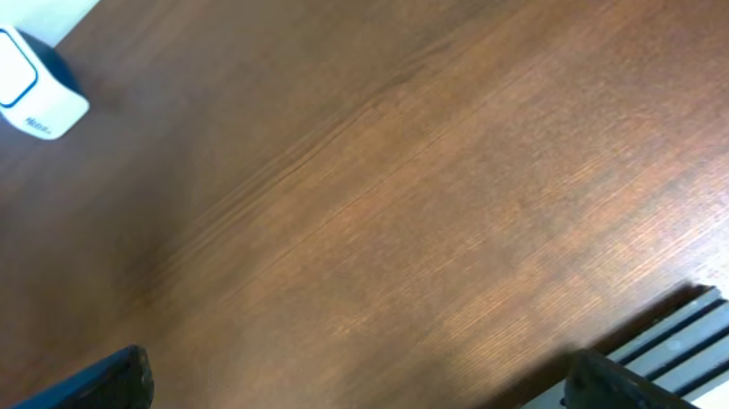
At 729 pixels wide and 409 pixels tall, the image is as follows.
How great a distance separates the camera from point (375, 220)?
0.450 metres

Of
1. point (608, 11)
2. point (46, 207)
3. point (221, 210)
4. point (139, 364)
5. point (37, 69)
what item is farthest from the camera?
point (46, 207)

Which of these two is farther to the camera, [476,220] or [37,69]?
[37,69]

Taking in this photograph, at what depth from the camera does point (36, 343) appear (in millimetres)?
557

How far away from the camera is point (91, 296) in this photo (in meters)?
0.542

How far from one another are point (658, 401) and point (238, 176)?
485 millimetres

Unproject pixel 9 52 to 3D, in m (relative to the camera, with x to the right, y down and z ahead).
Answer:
(-0.461, -0.198, 0.547)

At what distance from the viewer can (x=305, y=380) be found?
44.4 centimetres

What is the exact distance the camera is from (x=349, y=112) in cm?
47.8

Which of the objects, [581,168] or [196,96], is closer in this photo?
[581,168]

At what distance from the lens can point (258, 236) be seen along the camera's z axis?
1.595 ft

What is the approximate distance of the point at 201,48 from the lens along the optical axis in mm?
555

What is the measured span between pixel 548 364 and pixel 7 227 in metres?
0.729

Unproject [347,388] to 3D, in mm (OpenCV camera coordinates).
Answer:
(-17, 187, 430)

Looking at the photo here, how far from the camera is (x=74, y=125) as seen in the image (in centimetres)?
60.0

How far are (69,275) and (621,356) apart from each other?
2.116ft

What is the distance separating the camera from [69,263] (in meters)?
0.563

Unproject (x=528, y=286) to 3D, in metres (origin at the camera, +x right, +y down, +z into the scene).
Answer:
(0.152, 0.076, 0.396)

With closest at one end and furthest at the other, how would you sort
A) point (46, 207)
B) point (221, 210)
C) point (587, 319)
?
point (587, 319), point (221, 210), point (46, 207)

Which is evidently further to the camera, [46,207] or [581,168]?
[46,207]

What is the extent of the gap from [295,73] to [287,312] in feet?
0.904

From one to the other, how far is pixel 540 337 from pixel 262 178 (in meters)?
0.335

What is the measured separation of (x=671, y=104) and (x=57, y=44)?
79.8 centimetres
